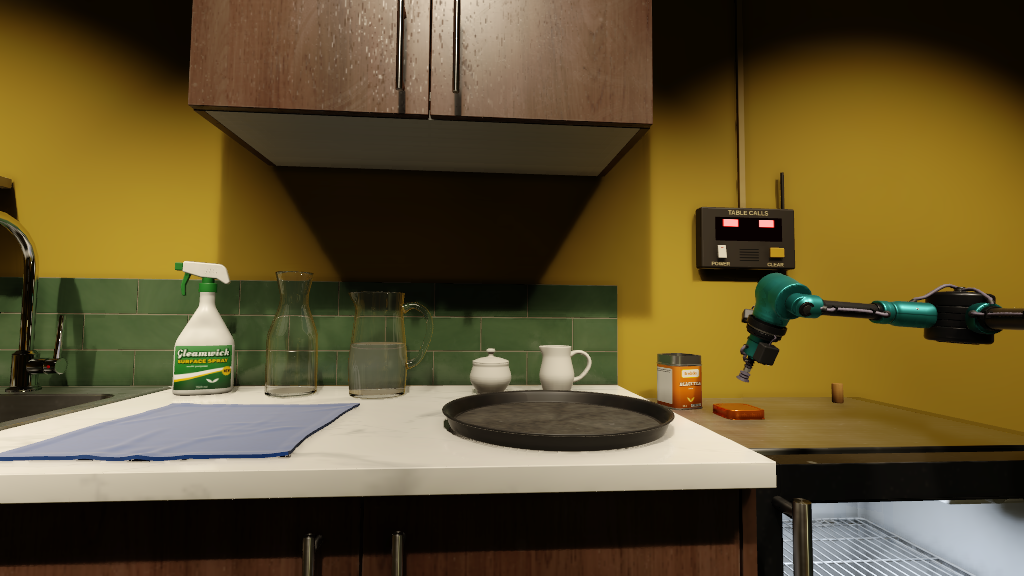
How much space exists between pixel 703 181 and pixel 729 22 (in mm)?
424

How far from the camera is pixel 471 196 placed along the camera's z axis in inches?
46.47

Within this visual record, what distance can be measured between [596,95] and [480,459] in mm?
651

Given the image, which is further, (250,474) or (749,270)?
(749,270)

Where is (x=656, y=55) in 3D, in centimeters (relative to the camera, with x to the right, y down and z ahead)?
(36.5, -58.8, 123.8)

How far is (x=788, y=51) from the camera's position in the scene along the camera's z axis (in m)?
1.268

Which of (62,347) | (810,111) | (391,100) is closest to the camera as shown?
(391,100)

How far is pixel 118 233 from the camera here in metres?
1.110

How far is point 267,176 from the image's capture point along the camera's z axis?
1144mm

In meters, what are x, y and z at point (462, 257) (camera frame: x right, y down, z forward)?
(-0.118, -0.073, 1.170)

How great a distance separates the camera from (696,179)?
1229 millimetres

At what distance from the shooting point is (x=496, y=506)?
0.576 m

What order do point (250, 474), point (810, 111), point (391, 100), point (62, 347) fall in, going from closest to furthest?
point (250, 474)
point (391, 100)
point (62, 347)
point (810, 111)

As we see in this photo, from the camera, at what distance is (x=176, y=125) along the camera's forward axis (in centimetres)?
113.3

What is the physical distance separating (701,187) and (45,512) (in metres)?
1.304

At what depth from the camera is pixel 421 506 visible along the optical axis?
0.569m

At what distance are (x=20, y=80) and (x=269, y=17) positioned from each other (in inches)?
29.71

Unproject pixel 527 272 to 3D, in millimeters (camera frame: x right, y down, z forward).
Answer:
(37, -37, 1181)

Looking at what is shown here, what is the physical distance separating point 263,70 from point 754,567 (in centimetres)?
103.4

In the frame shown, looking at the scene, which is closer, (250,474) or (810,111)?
(250,474)

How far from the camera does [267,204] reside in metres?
1.140

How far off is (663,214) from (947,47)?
914 millimetres

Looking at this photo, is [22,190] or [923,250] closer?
[22,190]
